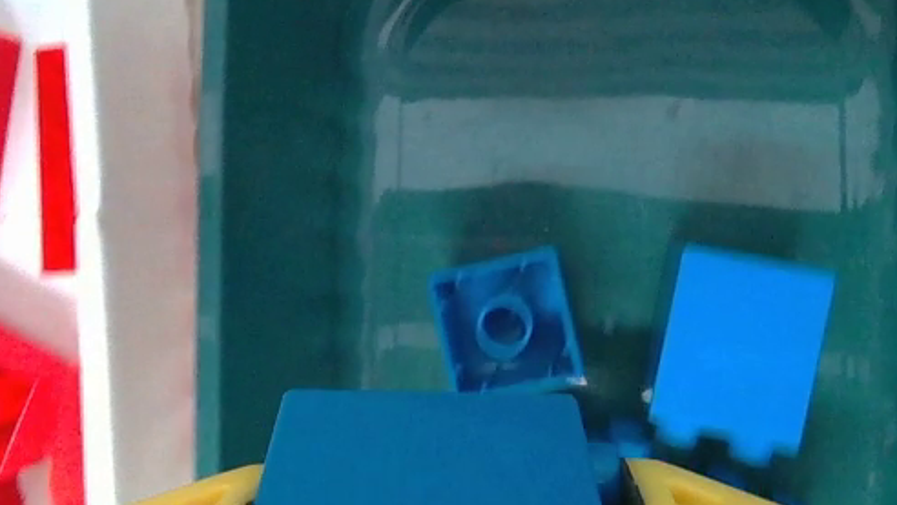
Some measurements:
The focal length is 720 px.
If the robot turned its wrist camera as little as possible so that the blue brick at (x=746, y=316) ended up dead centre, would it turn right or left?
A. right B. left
A

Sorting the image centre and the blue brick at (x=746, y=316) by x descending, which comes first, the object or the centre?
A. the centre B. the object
B

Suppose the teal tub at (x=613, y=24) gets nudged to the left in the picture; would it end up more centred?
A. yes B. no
A

